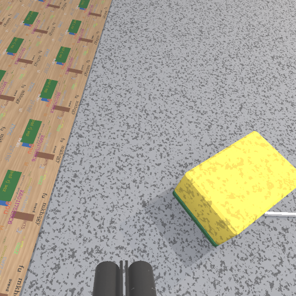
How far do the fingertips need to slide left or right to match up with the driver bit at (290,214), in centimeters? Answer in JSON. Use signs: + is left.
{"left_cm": -14.9}
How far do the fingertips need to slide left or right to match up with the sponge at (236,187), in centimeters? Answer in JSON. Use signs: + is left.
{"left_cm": -8.6}
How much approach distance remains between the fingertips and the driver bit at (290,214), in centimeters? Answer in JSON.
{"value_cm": 11.2}
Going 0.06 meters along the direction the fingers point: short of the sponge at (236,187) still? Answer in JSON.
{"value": true}
